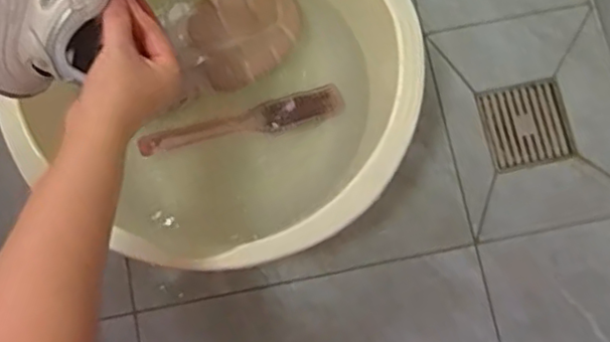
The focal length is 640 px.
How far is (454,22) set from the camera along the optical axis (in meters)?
0.79

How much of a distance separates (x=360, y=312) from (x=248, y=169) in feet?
0.69

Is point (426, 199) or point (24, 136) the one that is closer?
point (24, 136)

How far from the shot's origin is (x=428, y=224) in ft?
2.43

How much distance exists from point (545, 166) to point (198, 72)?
42.1cm

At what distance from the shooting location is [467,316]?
72.6 centimetres

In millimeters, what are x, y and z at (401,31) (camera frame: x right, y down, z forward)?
(91, -132, 604)

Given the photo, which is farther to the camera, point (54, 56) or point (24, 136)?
point (24, 136)

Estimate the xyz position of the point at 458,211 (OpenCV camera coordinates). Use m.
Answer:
(0.180, 0.048, 0.745)

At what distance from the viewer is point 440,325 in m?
0.72

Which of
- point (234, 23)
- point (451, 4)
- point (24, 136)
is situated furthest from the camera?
point (451, 4)

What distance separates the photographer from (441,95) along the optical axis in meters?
0.78

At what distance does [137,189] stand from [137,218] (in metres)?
0.04

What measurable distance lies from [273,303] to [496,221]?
27.7 cm

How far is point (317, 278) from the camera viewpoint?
73.7 cm

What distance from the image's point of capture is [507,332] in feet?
2.38

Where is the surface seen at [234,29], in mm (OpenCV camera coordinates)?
(-79, -158, 710)

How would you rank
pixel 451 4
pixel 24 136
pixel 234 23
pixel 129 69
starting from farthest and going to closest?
pixel 451 4 > pixel 234 23 > pixel 24 136 > pixel 129 69

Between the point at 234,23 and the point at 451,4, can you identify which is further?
the point at 451,4

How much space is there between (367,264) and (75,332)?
425 millimetres

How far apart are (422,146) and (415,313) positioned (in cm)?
19.4

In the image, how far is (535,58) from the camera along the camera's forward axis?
79.0 centimetres

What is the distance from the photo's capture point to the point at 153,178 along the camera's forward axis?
0.73 metres
